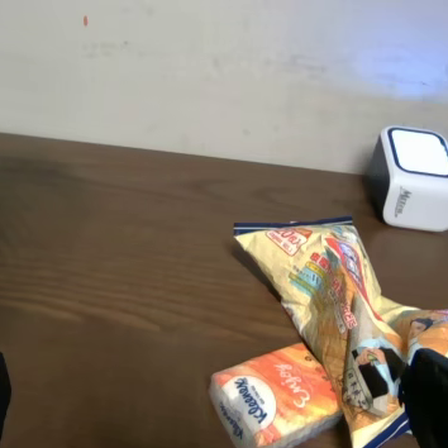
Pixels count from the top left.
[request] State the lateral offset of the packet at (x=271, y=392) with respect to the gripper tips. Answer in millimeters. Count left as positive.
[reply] -41
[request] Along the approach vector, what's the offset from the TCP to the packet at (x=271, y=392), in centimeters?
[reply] 10
